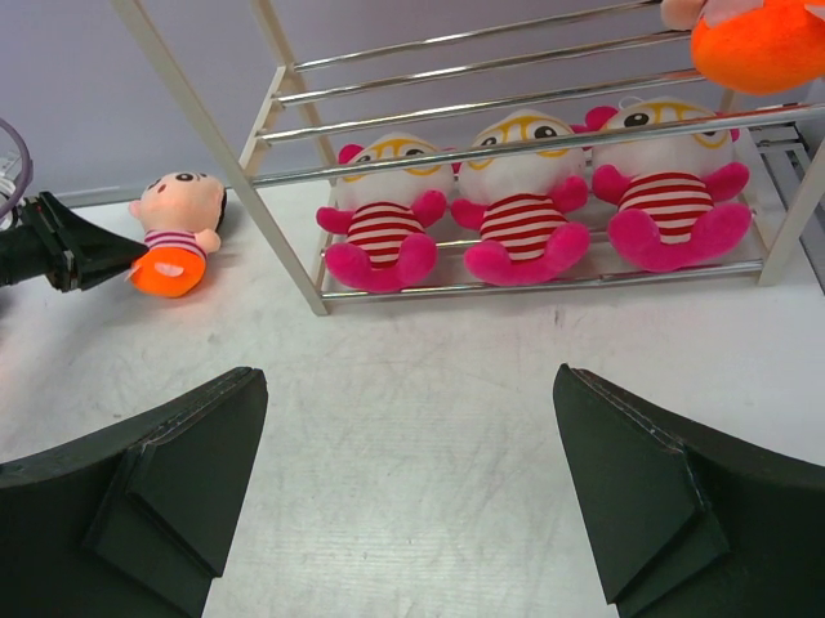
Operator: Sliding the shelf rod at [339, 61] straight sideways in the image until it meets the metal rail at [794, 112], which direction would it travel: right or left?
Robot: right
Operator: Which way do you tap the metal rail at [794, 112], left or right in this view, to open the gap between it and the shelf rod at [339, 61]?
Robot: right
Operator: Which of the shelf rod at [339, 61] or the metal rail at [794, 112] would a ball rolled straight from the camera at constant speed hit first, if aimed at each in turn?
Robot: the metal rail
